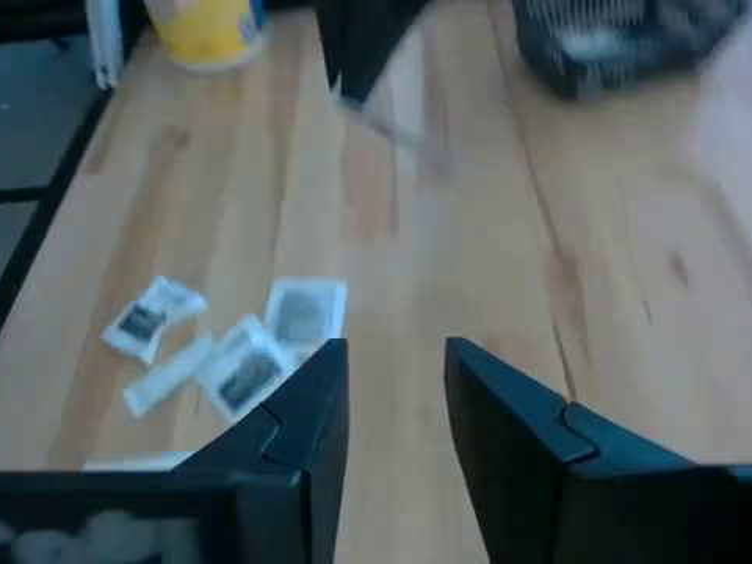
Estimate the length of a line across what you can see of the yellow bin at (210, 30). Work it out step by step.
Physical size ~ 10.0 cm
Edge pixels: (159, 36), (263, 36)
Size in the image = 263 - 159 = 104 px
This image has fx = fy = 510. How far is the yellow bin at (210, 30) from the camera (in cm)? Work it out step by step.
Distance from the camera = focal length * physical size / size in the image = 510 * 10.0 / 104 = 49.0 cm
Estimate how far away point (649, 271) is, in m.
0.31
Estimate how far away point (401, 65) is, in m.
0.47
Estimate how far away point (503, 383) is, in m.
0.08
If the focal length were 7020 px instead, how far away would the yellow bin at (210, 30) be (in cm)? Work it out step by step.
Distance from the camera = focal length * physical size / size in the image = 7020 * 10.0 / 104 = 675.0 cm
